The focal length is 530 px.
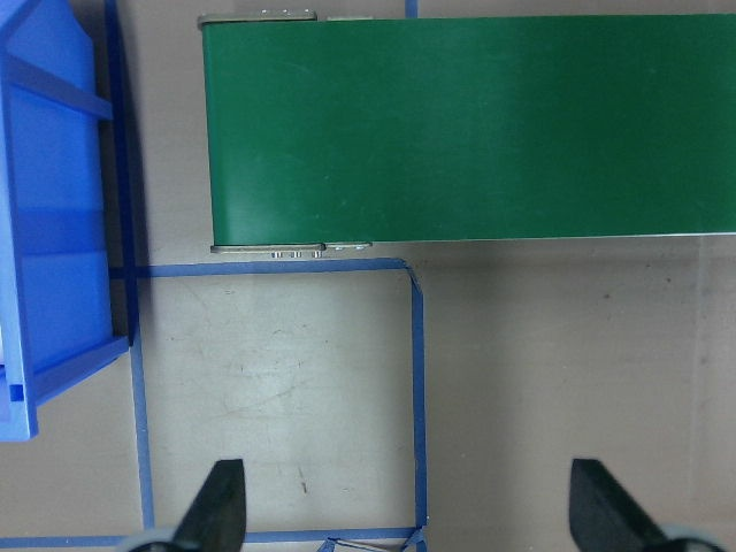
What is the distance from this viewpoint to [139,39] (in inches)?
16.71

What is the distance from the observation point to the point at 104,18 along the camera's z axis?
16.64 inches

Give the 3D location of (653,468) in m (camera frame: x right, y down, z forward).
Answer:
(0.248, 0.167, 0.467)

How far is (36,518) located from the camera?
18.38 inches

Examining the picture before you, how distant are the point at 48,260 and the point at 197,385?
0.524ft

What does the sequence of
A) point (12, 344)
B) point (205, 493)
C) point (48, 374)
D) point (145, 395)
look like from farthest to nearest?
1. point (145, 395)
2. point (48, 374)
3. point (12, 344)
4. point (205, 493)

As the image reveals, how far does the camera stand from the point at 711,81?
36.7cm

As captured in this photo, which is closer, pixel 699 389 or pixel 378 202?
pixel 378 202

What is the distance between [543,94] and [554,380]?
9.27 inches

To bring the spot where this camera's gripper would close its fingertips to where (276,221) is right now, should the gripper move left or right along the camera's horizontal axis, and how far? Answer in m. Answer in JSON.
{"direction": "left", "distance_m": 0.078}

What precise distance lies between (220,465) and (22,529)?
0.459 metres

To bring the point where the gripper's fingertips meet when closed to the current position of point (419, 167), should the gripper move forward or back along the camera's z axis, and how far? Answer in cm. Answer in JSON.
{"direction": "forward", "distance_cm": 21.1}

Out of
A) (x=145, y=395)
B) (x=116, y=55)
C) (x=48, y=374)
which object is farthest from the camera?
(x=145, y=395)

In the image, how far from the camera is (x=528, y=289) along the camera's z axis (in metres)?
0.449

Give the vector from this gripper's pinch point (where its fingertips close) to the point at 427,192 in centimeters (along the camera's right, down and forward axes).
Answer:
(2.7, -11.7, 21.2)

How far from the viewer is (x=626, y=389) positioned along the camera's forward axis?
0.459 metres

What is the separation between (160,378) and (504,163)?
1.081 feet

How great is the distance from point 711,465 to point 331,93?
44.9cm

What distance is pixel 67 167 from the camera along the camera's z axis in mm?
381

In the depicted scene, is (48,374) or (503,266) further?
(503,266)

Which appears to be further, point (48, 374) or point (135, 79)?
point (135, 79)

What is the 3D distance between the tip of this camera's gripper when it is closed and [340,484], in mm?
332

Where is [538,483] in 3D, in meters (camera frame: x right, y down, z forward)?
(0.147, 0.180, 0.468)

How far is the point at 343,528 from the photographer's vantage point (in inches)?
18.54

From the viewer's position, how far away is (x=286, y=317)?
1.478ft

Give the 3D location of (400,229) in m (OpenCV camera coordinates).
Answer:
(0.021, -0.034, 0.373)

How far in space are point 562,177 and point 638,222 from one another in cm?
6.2
